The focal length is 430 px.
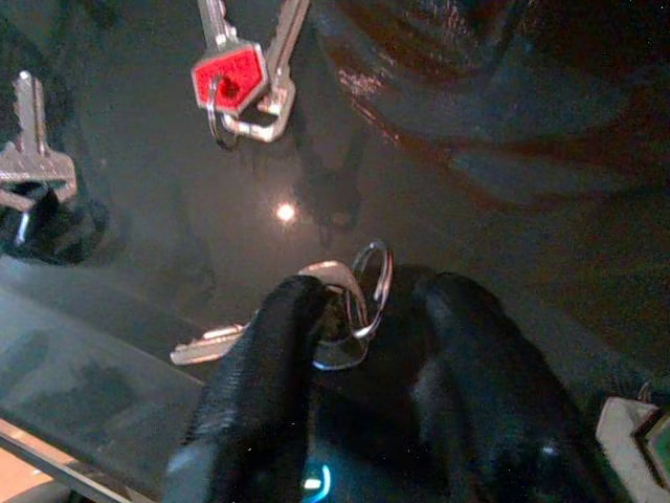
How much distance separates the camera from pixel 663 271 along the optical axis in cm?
9.9

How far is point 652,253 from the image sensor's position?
10.1cm

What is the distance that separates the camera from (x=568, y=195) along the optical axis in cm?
10.8

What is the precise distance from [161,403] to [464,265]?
93 millimetres

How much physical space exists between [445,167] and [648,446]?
0.08 meters

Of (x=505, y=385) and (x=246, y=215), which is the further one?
(x=246, y=215)

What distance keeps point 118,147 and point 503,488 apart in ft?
0.43

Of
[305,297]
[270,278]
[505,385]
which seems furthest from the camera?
[270,278]

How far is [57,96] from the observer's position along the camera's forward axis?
13.4 centimetres

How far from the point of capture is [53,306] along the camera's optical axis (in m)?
0.13

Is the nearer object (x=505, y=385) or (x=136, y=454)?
(x=505, y=385)

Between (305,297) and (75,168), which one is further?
(75,168)

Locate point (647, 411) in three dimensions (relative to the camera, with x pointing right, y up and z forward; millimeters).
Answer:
(69, -36, 93)

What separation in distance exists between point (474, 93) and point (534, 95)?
15mm

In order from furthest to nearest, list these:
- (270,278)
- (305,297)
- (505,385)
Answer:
(270,278), (305,297), (505,385)

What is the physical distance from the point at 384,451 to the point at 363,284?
0.135ft

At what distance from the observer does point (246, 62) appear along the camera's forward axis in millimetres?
117

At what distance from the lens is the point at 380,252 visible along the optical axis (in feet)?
0.38

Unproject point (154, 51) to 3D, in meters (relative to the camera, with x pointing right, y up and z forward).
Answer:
(-0.055, 0.060, 0.130)

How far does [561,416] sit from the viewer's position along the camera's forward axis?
0.06m

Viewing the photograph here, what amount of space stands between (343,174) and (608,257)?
0.231 ft

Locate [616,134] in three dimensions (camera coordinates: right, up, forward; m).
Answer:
(0.071, 0.029, 0.107)

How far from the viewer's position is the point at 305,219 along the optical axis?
119mm
